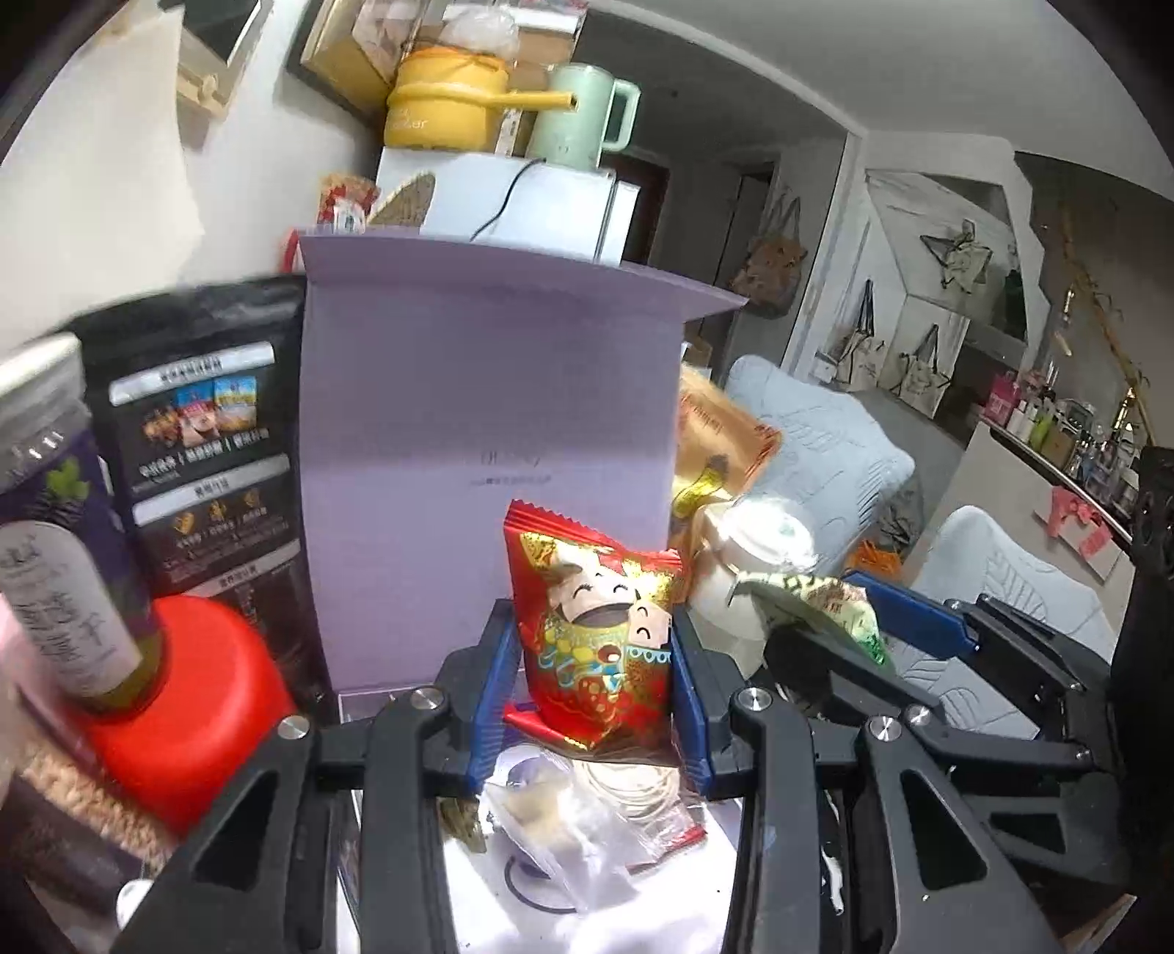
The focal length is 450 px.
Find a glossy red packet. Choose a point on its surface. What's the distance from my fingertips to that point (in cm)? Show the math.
Where the fingertips would meet: pixel (584, 614), depth ≈ 13.1 cm
Glossy red packet: pixel (593, 604), depth ≈ 9.6 cm
Forward = object depth − fingertip depth = 9.6 − 13.1 = -3.5 cm
Right of the fingertips ≈ 0.2 cm
Down from the fingertips ≈ -1.1 cm
Straight-line distance = √(forward² + right² + down²) = √((-3.5)² + 0.2² + (-1.1)²) = 3.7 cm
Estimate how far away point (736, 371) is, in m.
0.810
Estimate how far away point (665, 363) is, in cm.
27.1
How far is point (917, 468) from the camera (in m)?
1.773
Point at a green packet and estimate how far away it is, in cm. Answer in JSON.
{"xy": [833, 610], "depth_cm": 11.5}
